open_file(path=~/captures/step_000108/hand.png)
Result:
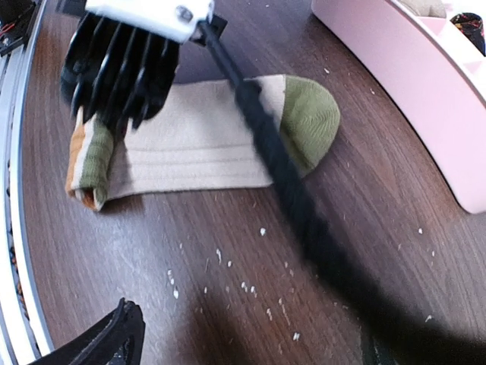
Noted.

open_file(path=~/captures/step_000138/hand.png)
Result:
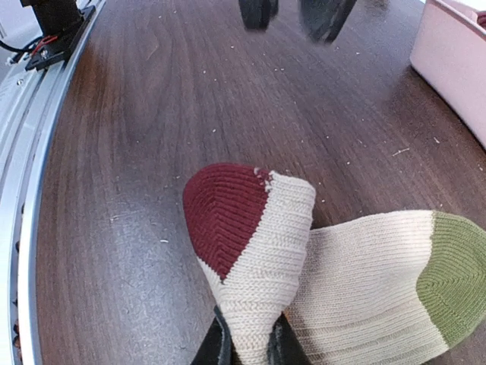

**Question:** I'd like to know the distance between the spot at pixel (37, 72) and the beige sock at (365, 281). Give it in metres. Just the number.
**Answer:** 0.376

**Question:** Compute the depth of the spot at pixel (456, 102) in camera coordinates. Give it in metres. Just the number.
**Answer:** 0.165

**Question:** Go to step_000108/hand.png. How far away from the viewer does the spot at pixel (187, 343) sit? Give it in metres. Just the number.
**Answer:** 0.128

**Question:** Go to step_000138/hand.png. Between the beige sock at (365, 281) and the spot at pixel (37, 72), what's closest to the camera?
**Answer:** beige sock at (365, 281)

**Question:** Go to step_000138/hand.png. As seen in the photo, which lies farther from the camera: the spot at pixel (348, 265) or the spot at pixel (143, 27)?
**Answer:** spot at pixel (143, 27)

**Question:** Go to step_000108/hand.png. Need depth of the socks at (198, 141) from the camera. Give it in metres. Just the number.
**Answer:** 0.173

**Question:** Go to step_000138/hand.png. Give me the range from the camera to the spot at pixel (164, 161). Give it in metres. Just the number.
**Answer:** 0.147

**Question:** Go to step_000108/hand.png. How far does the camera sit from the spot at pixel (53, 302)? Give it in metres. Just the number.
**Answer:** 0.127

